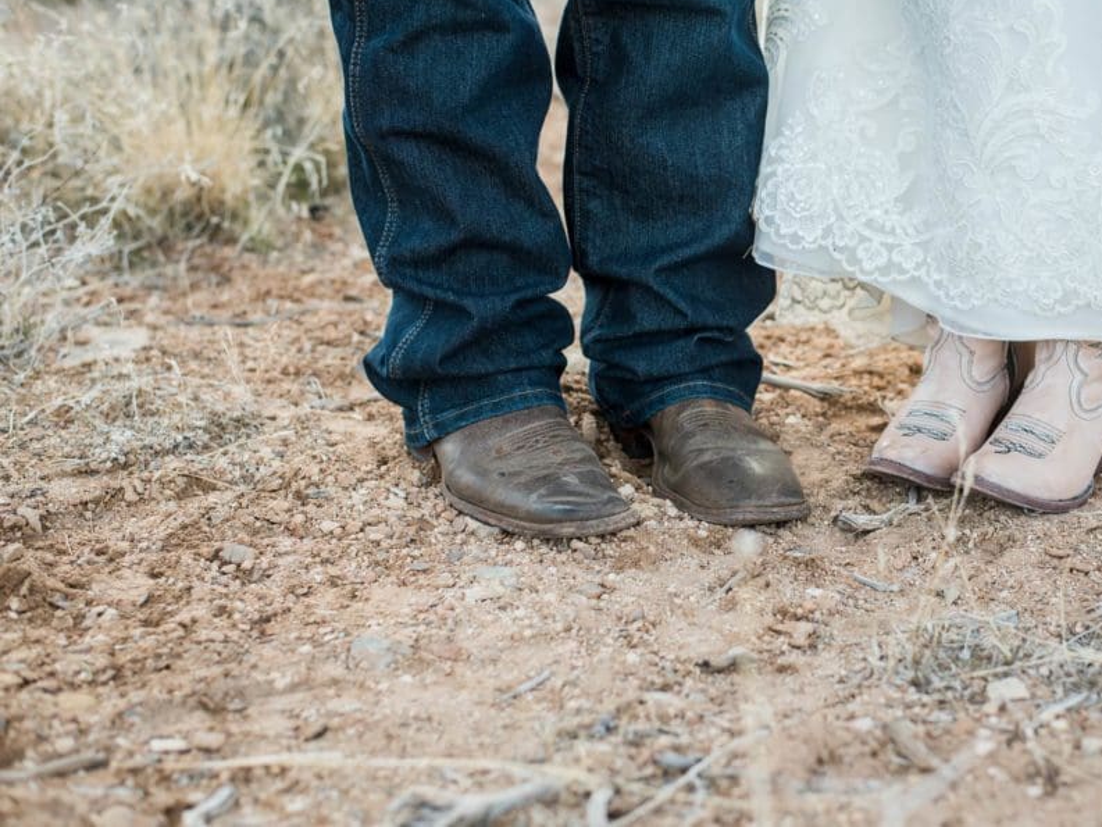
camera range to the fallen branch at 389,765 ... 1.68 meters
3D dist the cream cowboy boot at 1059,427 to the worn brown cowboy boot at 530,477 ... 0.55 meters
the cream cowboy boot at 1059,427 depth from viewpoint ... 2.14 meters
camera-to-worn brown cowboy boot at 530,477 distance ... 2.06 meters
3D distance between the spot at pixel 920,70 and the fallen branch at 389,765 ... 0.90 meters
depth to the spot at pixel 595,220 ... 2.15 meters
depth reading for the spot at pixel 1042,569 ... 1.99 meters
camera range to the spot at pixel 517,225 ... 2.07 meters
